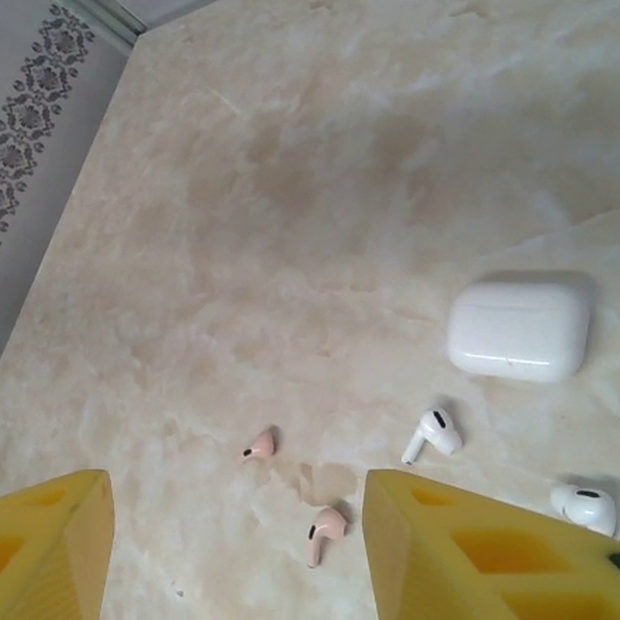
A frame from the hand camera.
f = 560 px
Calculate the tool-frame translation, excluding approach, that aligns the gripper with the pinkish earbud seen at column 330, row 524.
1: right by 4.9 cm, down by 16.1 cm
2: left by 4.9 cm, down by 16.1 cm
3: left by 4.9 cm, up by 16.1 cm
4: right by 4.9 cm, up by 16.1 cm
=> 1
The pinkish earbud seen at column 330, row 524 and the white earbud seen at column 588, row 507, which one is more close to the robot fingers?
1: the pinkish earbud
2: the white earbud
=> 2
